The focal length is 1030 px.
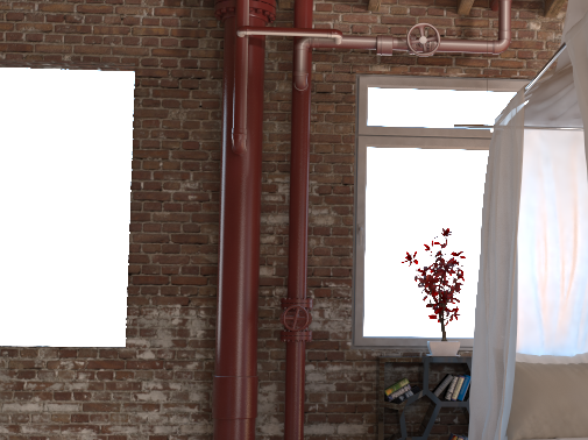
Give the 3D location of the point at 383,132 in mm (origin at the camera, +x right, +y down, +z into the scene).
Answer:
(589, -577, 6747)

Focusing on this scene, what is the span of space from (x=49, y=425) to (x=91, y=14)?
2608mm

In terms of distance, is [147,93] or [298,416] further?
[147,93]

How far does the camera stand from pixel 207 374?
21.5 feet

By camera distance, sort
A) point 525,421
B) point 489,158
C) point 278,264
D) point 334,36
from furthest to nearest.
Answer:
point 278,264 → point 334,36 → point 489,158 → point 525,421

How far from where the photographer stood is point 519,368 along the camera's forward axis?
5.03 m

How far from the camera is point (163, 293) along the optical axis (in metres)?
6.60

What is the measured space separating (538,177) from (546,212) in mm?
191

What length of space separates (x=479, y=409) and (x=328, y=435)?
1.53 metres

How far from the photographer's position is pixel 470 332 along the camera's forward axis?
21.7 ft

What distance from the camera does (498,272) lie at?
16.1ft

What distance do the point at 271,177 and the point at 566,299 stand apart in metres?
2.22

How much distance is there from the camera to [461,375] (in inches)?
256

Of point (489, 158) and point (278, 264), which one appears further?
point (278, 264)

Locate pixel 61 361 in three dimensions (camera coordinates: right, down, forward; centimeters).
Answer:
(-143, 88, 657)

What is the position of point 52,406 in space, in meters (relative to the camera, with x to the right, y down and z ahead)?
(-1.48, 1.16, 6.54)

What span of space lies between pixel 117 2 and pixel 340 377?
2.80m

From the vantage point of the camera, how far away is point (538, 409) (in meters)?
4.86

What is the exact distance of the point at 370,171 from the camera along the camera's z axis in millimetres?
6744

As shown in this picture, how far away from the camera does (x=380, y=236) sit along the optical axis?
669 centimetres

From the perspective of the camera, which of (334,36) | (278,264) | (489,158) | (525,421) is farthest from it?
(278,264)

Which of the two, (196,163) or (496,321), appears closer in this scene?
(496,321)

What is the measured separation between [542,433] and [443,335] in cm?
154
